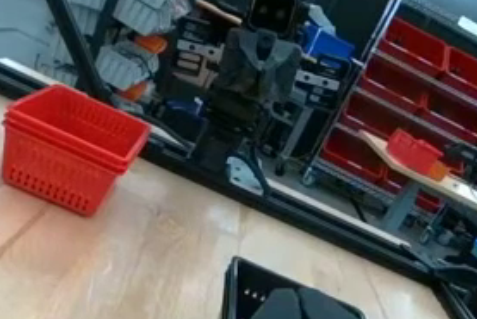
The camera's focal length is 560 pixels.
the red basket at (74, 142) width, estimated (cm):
10
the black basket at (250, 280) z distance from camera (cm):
42
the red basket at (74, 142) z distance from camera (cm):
47
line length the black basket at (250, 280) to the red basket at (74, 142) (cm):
19
